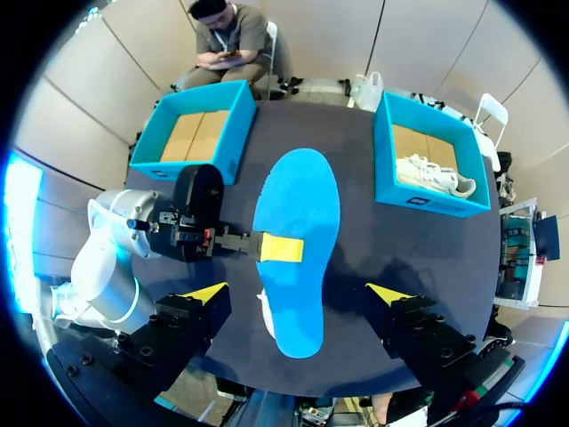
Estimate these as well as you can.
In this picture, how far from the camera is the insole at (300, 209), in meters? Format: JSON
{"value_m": 0.190}

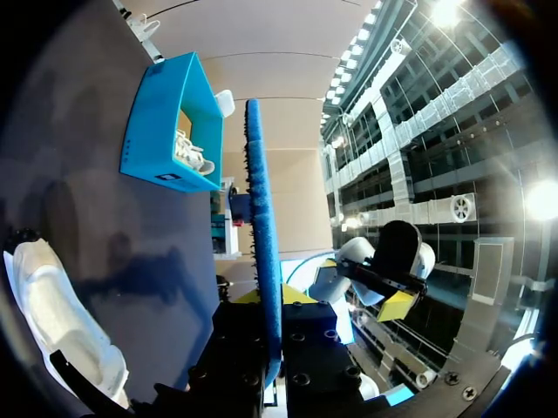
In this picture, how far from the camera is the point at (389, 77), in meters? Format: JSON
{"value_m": 3.760}

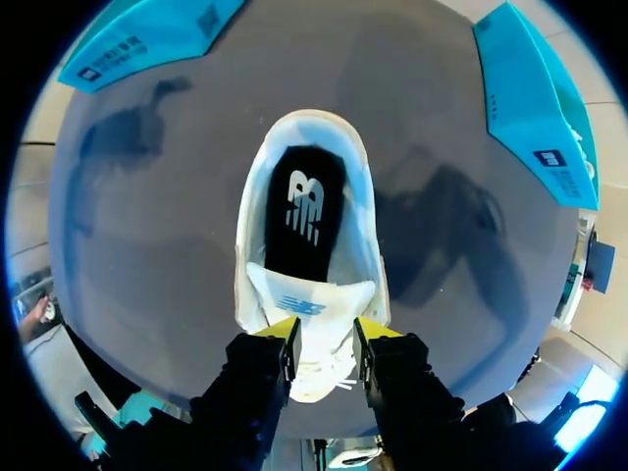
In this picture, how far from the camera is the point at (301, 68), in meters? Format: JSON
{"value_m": 0.171}

